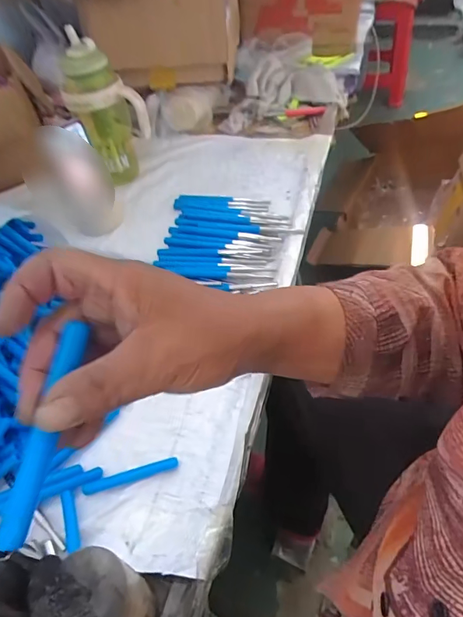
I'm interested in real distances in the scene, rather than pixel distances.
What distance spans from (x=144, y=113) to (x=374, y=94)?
1.496 m

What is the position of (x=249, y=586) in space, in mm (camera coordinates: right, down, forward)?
(39, 591, 851)

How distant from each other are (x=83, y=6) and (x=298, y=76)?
0.477 meters

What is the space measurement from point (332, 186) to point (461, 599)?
144.1cm

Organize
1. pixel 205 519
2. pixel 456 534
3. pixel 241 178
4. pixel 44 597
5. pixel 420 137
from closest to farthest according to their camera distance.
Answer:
pixel 44 597, pixel 456 534, pixel 205 519, pixel 241 178, pixel 420 137

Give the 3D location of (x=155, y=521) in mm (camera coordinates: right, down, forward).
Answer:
(-80, 224, 423)

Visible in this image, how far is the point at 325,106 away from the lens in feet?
3.026

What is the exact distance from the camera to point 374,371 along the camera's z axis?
0.286 m

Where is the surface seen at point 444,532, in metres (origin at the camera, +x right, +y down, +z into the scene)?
(0.126, 0.133, 0.238)

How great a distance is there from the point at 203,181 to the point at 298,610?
865mm

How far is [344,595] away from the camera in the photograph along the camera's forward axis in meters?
0.333

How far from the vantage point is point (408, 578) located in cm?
23.0

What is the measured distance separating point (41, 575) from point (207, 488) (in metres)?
0.249

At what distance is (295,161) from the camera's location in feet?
2.661

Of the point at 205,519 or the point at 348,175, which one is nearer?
the point at 205,519

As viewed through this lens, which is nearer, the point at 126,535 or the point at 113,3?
the point at 126,535

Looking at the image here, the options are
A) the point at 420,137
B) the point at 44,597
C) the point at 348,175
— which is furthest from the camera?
the point at 348,175

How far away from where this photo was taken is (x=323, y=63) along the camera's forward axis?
1.022 m

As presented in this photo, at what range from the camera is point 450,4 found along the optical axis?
7.063 ft

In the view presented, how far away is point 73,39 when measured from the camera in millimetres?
649

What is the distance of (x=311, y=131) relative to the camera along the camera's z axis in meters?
0.893

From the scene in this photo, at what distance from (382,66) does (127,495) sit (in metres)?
2.448
